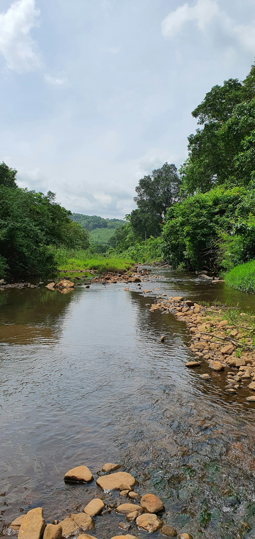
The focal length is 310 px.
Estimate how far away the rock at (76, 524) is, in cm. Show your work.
Opposite edges: (61, 533), (94, 521)
Actual span ≈ 23.4 cm
Apparent span = √((94 − 61)² + (533 − 521)²) = 35 px
Depth = focal length × actual span / apparent span = 310 × 23.4 / 35 = 207.3 cm
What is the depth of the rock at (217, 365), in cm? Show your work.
Opposite edges: (209, 360), (222, 371)
Actual span ≈ 26.6 cm
Apparent span = √((222 − 209)² + (371 − 360)²) = 17 px
Depth = focal length × actual span / apparent span = 310 × 26.6 / 17 = 485.1 cm
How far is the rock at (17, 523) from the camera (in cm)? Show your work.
Opposite edges: (22, 514), (15, 530)
Actual span ≈ 12.1 cm
Apparent span = √((22 − 15)² + (530 − 514)²) = 17 px
Depth = focal length × actual span / apparent span = 310 × 12.1 / 17 = 220.6 cm
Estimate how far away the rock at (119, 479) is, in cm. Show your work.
Opposite edges: (96, 481), (137, 481)
Actual span ≈ 32.8 cm
Apparent span = 137 − 96 = 41 px
Depth = focal length × actual span / apparent span = 310 × 32.8 / 41 = 248.0 cm
